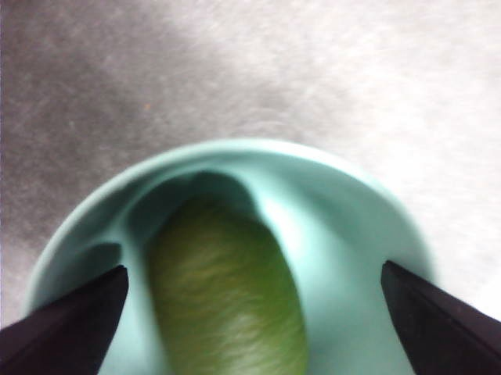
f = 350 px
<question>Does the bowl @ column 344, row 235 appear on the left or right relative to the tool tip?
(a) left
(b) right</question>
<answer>b</answer>
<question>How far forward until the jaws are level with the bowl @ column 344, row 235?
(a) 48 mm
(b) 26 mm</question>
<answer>b</answer>
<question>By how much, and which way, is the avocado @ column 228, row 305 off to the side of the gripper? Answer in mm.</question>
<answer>10 mm to the left</answer>
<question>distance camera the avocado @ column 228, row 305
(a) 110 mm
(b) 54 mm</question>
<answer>a</answer>
